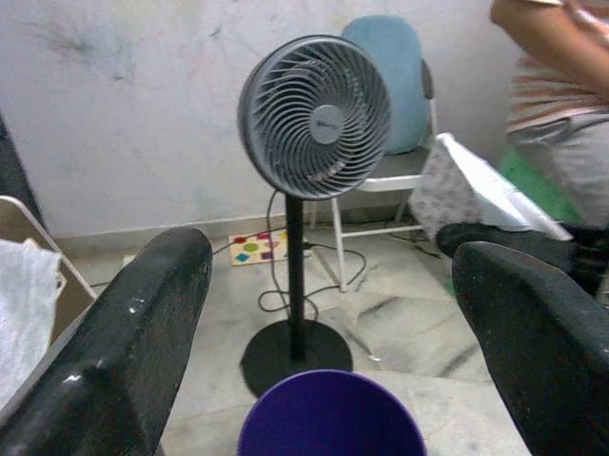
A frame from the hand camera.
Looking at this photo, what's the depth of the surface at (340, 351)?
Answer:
Approximately 101.0 centimeters.
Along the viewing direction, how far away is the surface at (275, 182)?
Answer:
Approximately 61.6 centimeters.
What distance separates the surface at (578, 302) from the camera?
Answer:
Approximately 6.6 centimeters.
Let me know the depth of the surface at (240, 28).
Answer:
Approximately 117.7 centimeters.
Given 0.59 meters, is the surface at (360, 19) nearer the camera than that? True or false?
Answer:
False.
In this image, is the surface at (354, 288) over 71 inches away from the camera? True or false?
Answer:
False.
